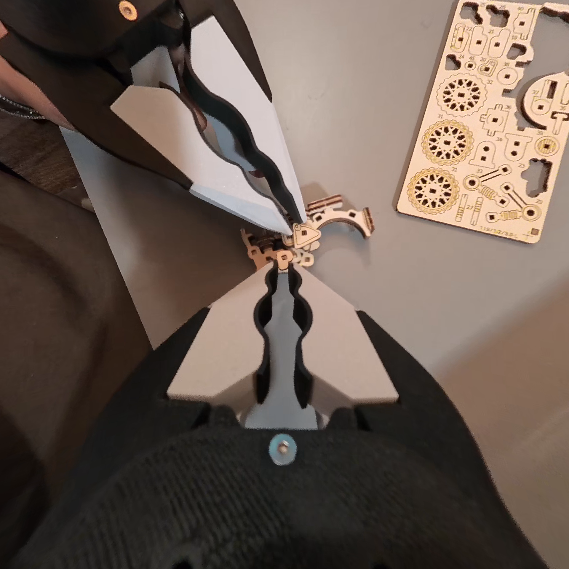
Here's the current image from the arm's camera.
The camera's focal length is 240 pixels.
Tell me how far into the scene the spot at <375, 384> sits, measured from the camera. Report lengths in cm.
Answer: 6.7cm
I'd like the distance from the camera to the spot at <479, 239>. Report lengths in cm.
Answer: 16.4cm
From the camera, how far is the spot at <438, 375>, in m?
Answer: 0.161m
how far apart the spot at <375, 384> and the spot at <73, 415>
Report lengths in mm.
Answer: 228mm
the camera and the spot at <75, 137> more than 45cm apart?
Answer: no
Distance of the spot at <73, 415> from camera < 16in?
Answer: yes
